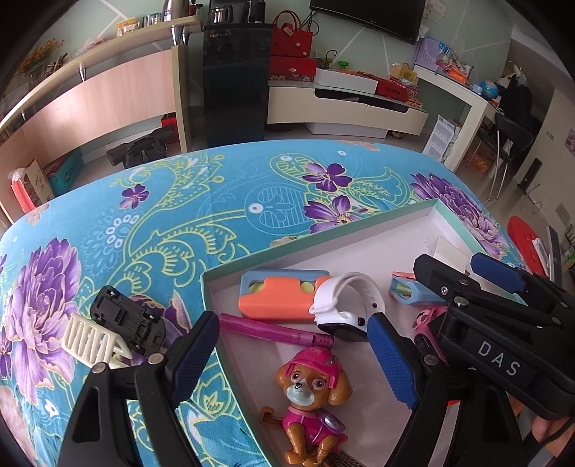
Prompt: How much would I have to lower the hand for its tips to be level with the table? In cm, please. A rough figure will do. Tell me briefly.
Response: The drop is 4 cm.

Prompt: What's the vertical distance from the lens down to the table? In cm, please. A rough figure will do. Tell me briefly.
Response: It's 17 cm up.

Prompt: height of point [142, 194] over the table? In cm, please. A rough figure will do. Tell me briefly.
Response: It's 0 cm up.

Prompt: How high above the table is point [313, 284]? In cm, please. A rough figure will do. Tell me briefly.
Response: Its height is 2 cm.

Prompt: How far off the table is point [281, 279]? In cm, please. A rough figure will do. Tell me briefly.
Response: It's 2 cm up.

